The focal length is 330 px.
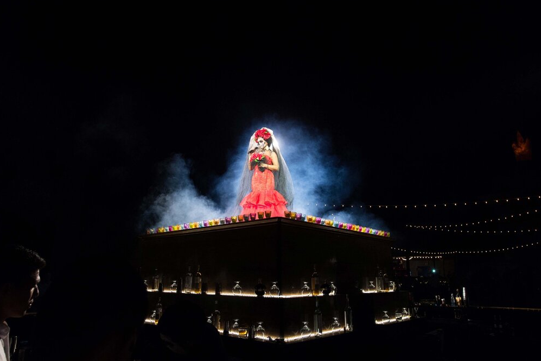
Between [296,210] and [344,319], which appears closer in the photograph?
[344,319]

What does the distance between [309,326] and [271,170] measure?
3.47m

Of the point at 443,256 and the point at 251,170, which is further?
the point at 443,256

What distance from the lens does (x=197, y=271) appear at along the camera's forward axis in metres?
6.31

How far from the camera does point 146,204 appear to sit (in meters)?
11.6

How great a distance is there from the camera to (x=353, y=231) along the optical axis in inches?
265

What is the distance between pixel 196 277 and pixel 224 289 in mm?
767

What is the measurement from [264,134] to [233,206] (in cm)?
236

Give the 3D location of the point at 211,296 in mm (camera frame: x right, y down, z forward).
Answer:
(-1011, 1973, 5586)

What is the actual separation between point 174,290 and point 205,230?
147cm

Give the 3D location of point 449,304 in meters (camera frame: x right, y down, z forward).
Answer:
(6.04, 4.19, 11.22)

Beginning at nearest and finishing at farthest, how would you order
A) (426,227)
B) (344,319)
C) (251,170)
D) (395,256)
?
(344,319) → (251,170) → (426,227) → (395,256)

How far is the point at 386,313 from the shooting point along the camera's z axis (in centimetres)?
677

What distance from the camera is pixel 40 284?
9.91 metres

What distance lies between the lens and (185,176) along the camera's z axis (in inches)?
465

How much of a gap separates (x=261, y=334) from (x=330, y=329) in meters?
1.32

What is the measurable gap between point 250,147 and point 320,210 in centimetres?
747

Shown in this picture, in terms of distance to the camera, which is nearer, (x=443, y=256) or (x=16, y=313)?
(x=16, y=313)

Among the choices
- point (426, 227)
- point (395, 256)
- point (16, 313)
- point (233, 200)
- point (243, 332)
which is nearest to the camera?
point (16, 313)

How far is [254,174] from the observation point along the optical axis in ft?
24.3

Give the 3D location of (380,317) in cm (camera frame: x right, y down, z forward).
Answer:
(222, 277, 670)

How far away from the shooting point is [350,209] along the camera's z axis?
50.0 feet

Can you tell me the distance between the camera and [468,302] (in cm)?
1246
